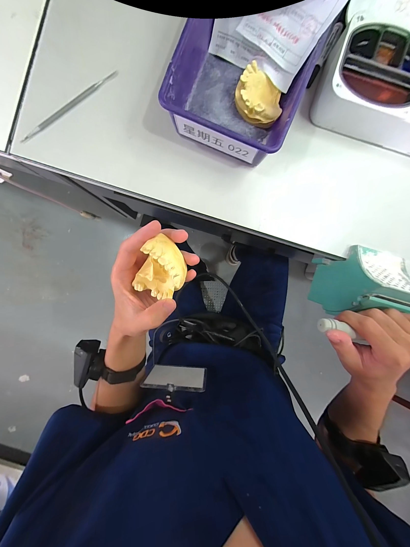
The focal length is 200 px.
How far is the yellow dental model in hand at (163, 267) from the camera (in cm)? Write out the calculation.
Edges: (160, 233), (160, 300)
Physical size parallel to the image plane ≈ 7.1 cm
Apparent size = 300 − 233 = 67 px
Depth = focal length × physical size / apparent size = 200 × 7.1 / 67 = 21.2 cm
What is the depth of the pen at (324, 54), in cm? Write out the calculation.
Edges: (339, 21), (308, 89)
Physical size parallel to the image plane ≈ 10.9 cm
Apparent size = √((339 − 308)² + (89 − 21)²) = 75 px
Depth = focal length × physical size / apparent size = 200 × 10.9 / 75 = 29.1 cm
